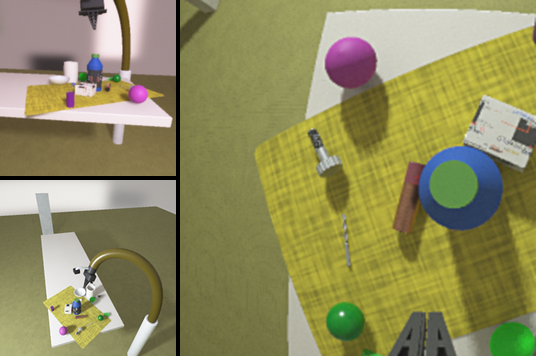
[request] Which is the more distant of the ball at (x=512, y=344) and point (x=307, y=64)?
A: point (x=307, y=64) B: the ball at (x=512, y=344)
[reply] A
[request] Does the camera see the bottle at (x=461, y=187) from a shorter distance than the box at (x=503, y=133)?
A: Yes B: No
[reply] A
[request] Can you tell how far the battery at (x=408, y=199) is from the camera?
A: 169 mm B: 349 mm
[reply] B
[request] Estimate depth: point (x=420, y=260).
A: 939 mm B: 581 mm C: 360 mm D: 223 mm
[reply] C
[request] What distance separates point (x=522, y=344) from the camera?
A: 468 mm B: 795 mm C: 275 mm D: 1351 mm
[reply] C
